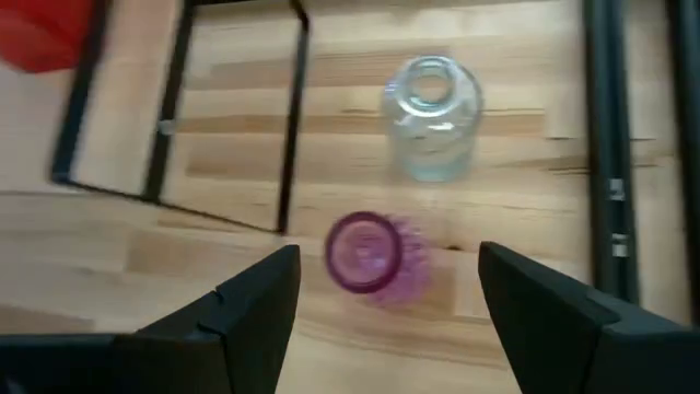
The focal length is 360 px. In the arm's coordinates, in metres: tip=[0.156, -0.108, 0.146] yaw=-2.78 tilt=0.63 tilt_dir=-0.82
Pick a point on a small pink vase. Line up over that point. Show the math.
Small pink vase: pixel (372, 254)
Where the gripper would land: (414, 264)
Gap right in the image: about -0.019 m
Gap up in the image: about 0.004 m
Image right, in the arm's axes = (cos(yaw), sin(yaw)) = (cos(-2.78), sin(-2.78)) = (-0.935, -0.354)
Image up, in the arm's axes = (-sin(yaw), cos(yaw)) = (0.354, -0.935)
Move = gap right * image right + gap up * image up = -0.019 * (-0.935, -0.354) + 0.004 * (0.354, -0.935) = (0.019, 0.003) m
New position = tip + move = (0.156, -0.108) + (0.019, 0.003) = (0.175, -0.105) m
Length of the move = sqrt(0.019^2 + 0.003^2) = 0.019 m
Lined up to begin with (within 0.02 m)? 0.019 < 0.02, so yes
